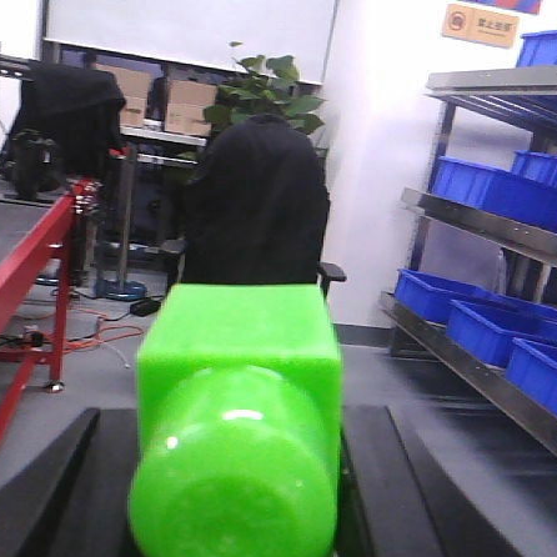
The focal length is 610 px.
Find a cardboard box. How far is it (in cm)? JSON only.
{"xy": [189, 96], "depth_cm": 327.8}
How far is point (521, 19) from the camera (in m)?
2.920
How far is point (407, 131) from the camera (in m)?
2.963
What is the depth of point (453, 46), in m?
2.908
